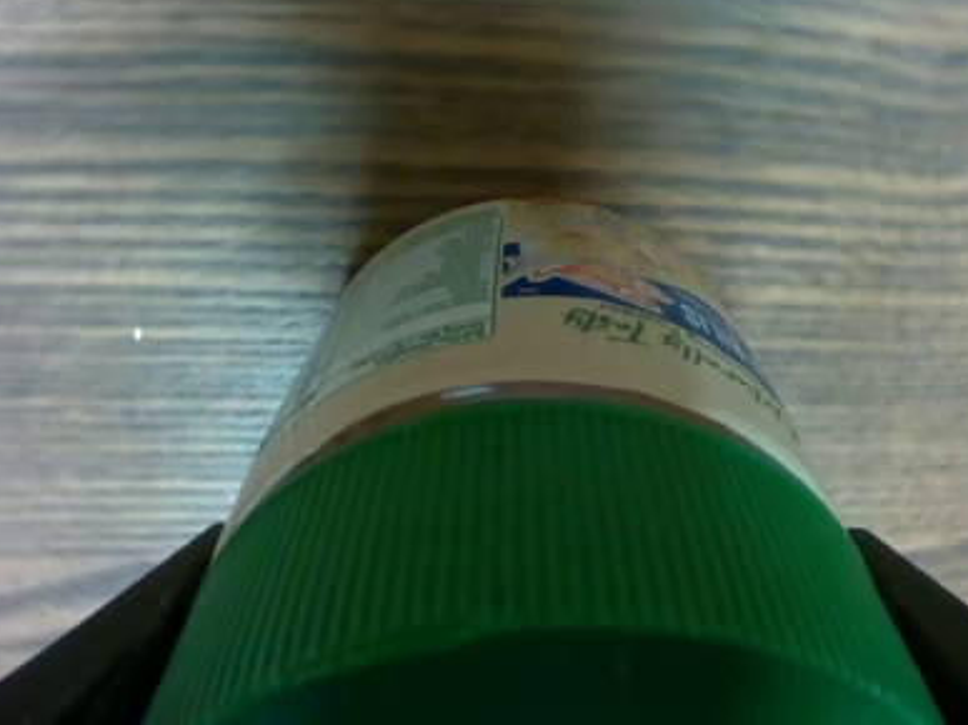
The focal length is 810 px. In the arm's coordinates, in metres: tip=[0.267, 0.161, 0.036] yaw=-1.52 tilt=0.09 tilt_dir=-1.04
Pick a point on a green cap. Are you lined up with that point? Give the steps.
Green cap: pixel (546, 561)
Going straight down, the gripper lands at: (532, 379)
Offset right in the image ≈ -0.004 m
Offset up in the image ≈ 0.028 m (measured in the arm's xy plane; from this camera angle, the point appears below the landing spot)
Image right, in the arm's axes = (cos(yaw), sin(yaw)) = (cos(-1.52), sin(-1.52)) = (0.051, -0.999)
Image up, in the arm's axes = (-sin(yaw), cos(yaw)) = (0.999, 0.051)
Move = offset right × image right + offset up × image up = -0.004 × (0.051, -0.999) + 0.028 × (0.999, 0.051) = (0.028, 0.005) m
Target = tip + move = (0.267, 0.161) + (0.028, 0.005) = (0.295, 0.166) m
Length of the move = √(0.028² + 0.005²) = 0.028 m
Lined up (within 0.02 m)? 0.028 ≥ 0.02, so no
